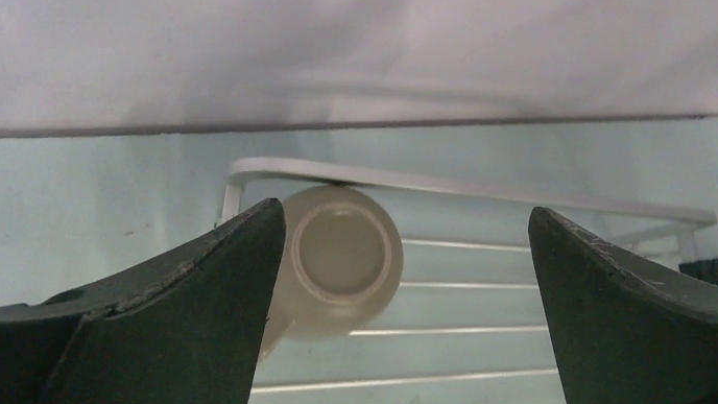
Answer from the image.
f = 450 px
The cup - right of the hand or not?
No.
Are my fingertips within 0.2 metres of the dish rack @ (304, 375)?
Yes.
